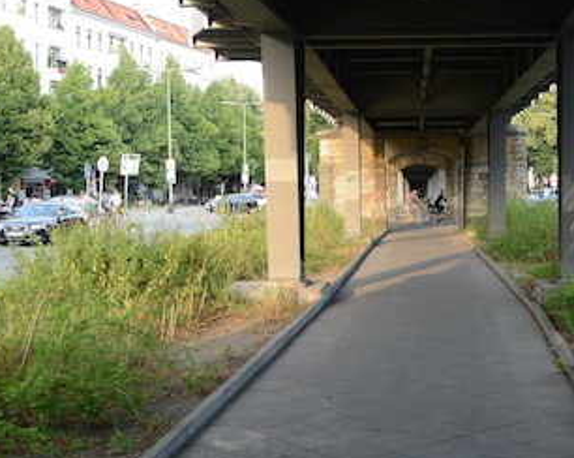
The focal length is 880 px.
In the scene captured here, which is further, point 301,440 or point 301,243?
point 301,243

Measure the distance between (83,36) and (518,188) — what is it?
171ft

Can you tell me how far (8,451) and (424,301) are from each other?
9.24 m

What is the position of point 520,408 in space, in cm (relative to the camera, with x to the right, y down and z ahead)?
(189, 145, 701)

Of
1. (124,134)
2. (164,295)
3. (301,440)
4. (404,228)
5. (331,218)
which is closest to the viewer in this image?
(301,440)

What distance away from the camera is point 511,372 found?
8426 mm

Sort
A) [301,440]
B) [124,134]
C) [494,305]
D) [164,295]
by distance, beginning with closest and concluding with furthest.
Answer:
1. [301,440]
2. [164,295]
3. [494,305]
4. [124,134]

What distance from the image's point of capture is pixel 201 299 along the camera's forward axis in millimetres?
11486

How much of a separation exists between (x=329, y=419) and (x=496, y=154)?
843 inches

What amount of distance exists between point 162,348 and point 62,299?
44.4 inches

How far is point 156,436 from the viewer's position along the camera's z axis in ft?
20.3

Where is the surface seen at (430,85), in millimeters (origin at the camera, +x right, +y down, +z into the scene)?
(4051, -4056, 24625)

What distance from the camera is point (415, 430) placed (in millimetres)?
6443

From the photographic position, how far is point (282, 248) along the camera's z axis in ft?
45.4

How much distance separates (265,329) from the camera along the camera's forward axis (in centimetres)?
1072

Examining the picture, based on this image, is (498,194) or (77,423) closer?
(77,423)

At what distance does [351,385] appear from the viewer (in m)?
8.07

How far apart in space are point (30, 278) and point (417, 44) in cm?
726

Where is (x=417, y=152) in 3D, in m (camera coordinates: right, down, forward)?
(5.92, -3.45, 39.71)

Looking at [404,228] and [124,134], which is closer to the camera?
[404,228]

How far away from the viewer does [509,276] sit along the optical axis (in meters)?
16.1

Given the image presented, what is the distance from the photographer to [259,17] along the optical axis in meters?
12.0

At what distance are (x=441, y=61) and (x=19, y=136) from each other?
3678 cm
